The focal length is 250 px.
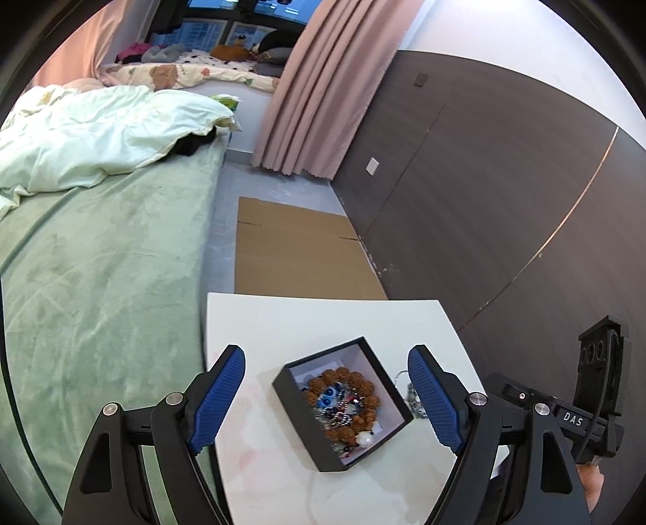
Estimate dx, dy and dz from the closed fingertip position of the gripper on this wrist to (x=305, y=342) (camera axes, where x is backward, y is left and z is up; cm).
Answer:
(-18.4, 2.6, -4.4)

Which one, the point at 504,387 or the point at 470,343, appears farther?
the point at 470,343

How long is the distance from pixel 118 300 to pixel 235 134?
1537 mm

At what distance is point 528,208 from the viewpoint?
559mm

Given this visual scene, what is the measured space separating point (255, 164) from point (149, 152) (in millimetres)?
1131

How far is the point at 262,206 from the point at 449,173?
3.110ft

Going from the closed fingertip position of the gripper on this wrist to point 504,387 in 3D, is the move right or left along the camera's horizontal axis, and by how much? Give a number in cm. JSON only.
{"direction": "right", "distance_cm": 15.6}

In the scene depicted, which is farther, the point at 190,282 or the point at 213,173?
the point at 213,173

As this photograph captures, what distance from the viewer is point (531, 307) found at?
0.547m

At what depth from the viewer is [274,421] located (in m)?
0.229

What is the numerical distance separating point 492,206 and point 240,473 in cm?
94.1

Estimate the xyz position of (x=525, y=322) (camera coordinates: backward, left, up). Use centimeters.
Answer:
(-56.1, -60.1, -12.3)

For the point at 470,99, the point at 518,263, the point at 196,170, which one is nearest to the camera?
the point at 196,170

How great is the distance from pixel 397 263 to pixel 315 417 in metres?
1.006

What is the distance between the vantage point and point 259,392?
245 mm

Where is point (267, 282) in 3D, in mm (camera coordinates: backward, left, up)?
(-954, 224, -4)

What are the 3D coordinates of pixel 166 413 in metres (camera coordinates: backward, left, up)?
(-0.062, 0.053, -0.044)

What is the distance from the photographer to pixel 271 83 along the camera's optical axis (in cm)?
114.7

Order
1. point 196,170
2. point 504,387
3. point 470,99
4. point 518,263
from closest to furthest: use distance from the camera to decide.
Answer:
1. point 504,387
2. point 196,170
3. point 518,263
4. point 470,99

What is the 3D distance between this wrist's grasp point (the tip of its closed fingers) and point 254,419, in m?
0.158

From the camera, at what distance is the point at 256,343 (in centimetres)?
28.6

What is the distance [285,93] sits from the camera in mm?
1138

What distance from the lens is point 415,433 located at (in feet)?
0.901

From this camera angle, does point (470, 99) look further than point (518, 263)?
Yes

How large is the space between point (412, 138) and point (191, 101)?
1.001 metres

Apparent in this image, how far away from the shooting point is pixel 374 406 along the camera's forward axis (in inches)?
9.96

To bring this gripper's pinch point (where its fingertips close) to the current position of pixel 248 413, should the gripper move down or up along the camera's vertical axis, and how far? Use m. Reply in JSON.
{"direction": "down", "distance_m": 0.103}
